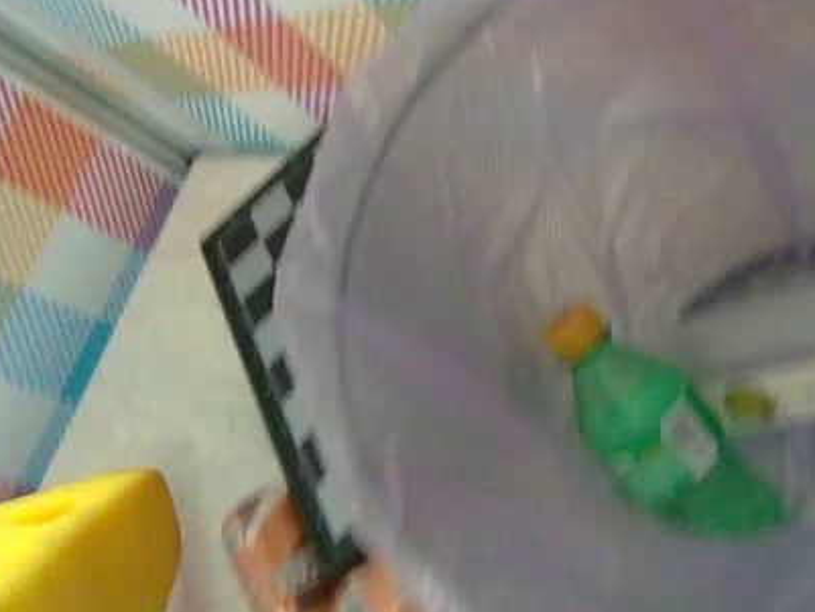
If the gripper pushed the green bottle at (663, 440) sideways away from itself, which way would the green bottle at (663, 440) slide, left or right, from the camera's view?
right
Seen from the wrist camera, should the robot steer its gripper right or left to retreat from the green bottle at (663, 440)?
left
